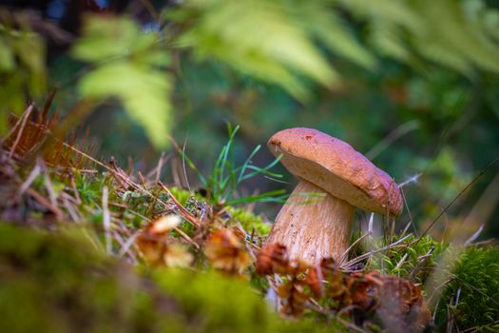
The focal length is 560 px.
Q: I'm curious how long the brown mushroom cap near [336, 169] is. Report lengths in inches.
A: 3.8 in
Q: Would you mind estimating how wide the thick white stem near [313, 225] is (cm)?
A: 5.3 cm
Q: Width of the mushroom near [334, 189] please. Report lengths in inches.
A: 3.4 in
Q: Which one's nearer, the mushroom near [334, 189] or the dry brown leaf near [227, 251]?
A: The dry brown leaf
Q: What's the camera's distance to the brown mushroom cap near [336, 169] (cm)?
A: 35.7 cm
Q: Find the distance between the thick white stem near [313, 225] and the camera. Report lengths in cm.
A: 39.5 cm
